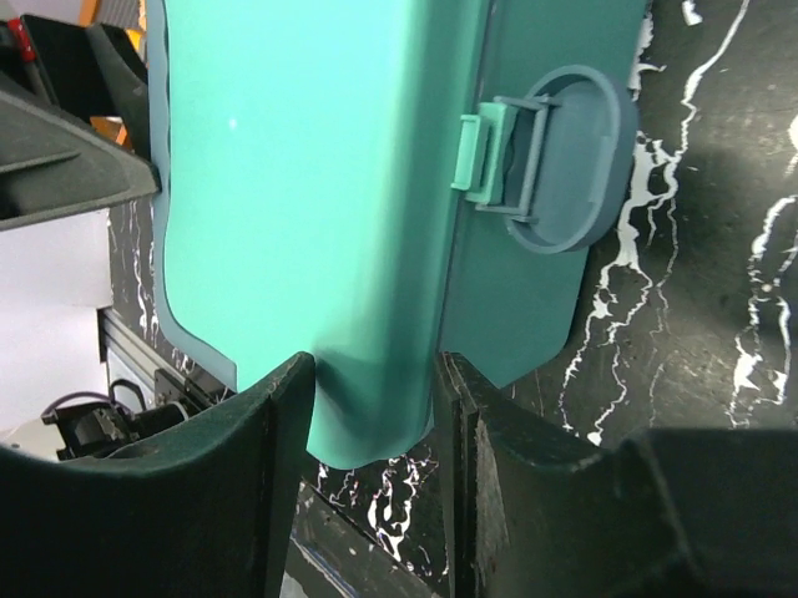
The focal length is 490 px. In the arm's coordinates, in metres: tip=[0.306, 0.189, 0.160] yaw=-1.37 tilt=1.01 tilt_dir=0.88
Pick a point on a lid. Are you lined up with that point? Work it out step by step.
Lid: pixel (313, 187)
Spot straight below the gripper: (373, 358)
Error right in the image ≈ -0.016 m
Error up in the image ≈ 0.051 m
Image right, in the arm's axes = (cos(yaw), sin(yaw)) = (cos(-1.37), sin(-1.37)) = (0.199, -0.980)
Image up, in the arm's axes = (-sin(yaw), cos(yaw)) = (0.980, 0.199)
Move = error right × image right + error up × image up = -0.016 × (0.199, -0.980) + 0.051 × (0.980, 0.199) = (0.047, 0.026) m
Target = tip + move = (0.306, 0.189) + (0.047, 0.026) = (0.353, 0.215) m
Length of the move = √(0.047² + 0.026²) = 0.054 m
Lined up (within 0.02 m)? 0.054 ≥ 0.02, so no
